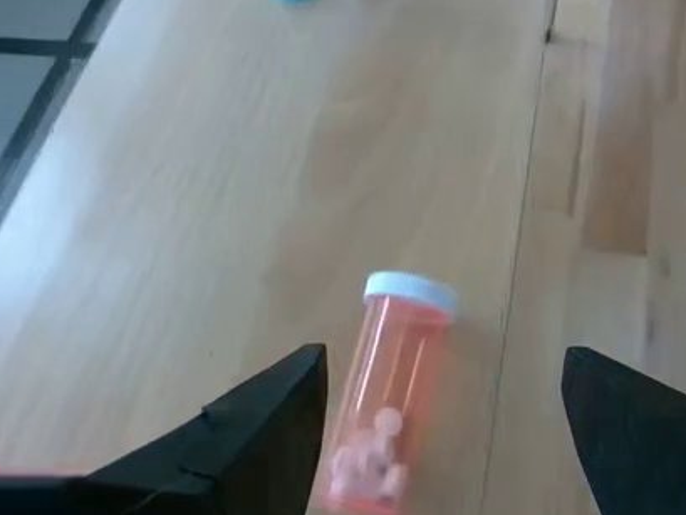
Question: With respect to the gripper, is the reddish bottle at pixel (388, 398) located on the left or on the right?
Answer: left

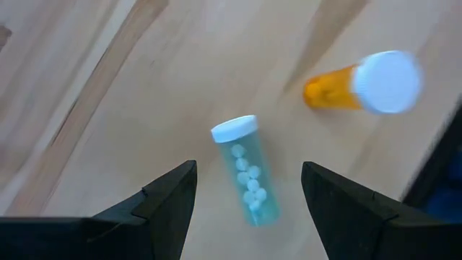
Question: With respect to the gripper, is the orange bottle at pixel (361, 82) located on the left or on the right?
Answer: right

